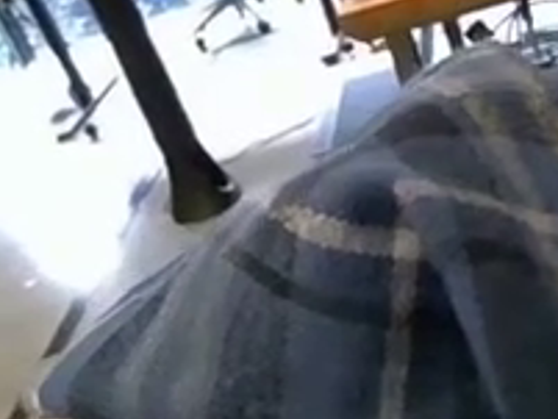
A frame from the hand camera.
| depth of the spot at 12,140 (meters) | 4.5 |
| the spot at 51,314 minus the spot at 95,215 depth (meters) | -0.5 |
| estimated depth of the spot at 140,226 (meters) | 3.2 |
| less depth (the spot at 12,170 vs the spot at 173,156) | spot at 173,156 |
